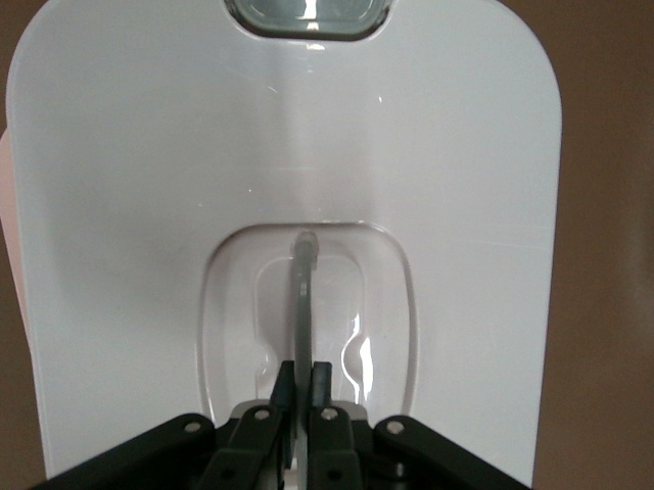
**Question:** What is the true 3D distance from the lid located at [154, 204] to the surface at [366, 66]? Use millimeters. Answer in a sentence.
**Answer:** Measured point to point, the lid located at [154, 204] and the surface at [366, 66] are 124 millimetres apart.

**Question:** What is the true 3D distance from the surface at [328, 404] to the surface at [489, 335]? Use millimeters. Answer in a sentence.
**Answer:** Measured point to point, the surface at [328, 404] and the surface at [489, 335] are 134 millimetres apart.

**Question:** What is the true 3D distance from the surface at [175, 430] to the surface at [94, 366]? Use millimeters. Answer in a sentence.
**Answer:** Measured point to point, the surface at [175, 430] and the surface at [94, 366] are 119 millimetres apart.

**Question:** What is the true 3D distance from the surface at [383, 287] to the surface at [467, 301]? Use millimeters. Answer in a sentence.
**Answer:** Measured point to point, the surface at [383, 287] and the surface at [467, 301] are 48 millimetres apart.

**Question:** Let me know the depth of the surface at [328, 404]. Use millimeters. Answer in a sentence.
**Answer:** Along the camera's viewing axis, the surface at [328, 404] is 126 millimetres out.

